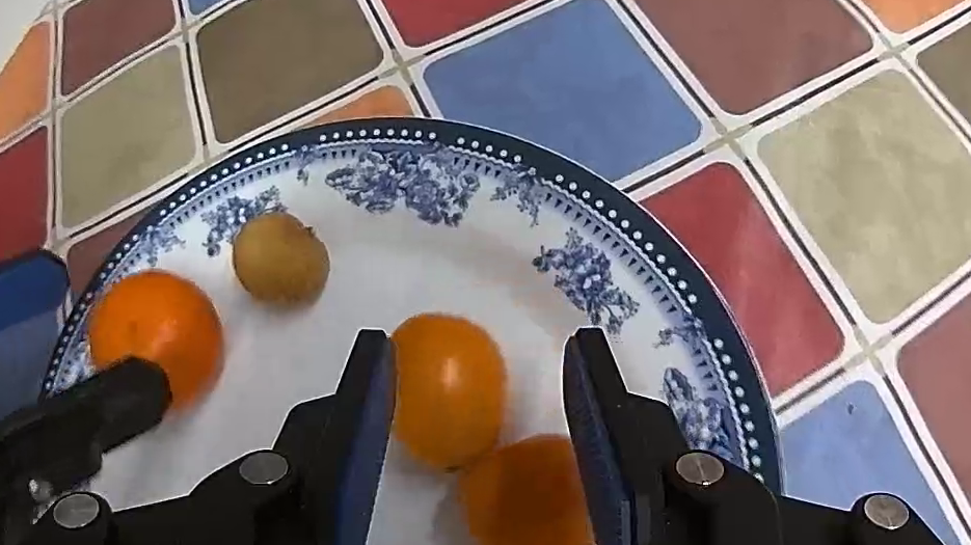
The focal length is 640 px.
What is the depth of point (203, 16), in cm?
24.9
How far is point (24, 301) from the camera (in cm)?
13.7
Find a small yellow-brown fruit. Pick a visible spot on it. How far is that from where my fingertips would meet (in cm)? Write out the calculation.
Where the fingertips would meet: pixel (484, 353), depth: about 12.9 cm
Small yellow-brown fruit: pixel (281, 260), depth: about 16.4 cm
Forward = object depth - fingertip depth = 16.4 - 12.9 = 3.5 cm
Right of the fingertips: about -5.4 cm
Down from the fingertips: about -1.4 cm
Total distance = sqrt(forward^2 + right^2 + down^2) = sqrt(3.5^2 + (-5.4)^2 + (-1.4)^2) = 6.6 cm
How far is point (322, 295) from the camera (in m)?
0.176
